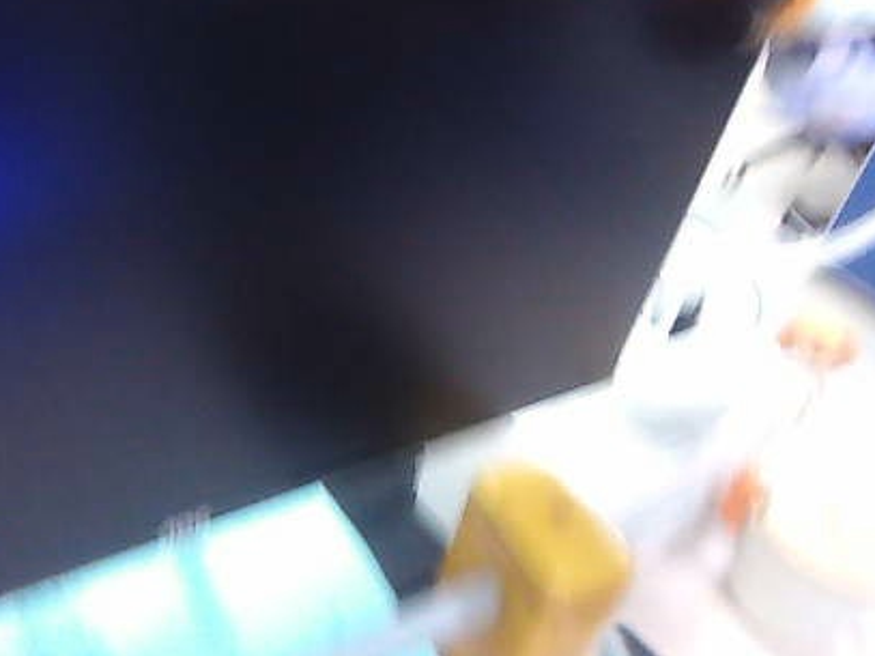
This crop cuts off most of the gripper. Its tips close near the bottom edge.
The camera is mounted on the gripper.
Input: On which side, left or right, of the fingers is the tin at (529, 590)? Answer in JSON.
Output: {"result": "right"}
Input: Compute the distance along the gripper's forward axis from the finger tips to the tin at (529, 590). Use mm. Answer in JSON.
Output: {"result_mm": 288}
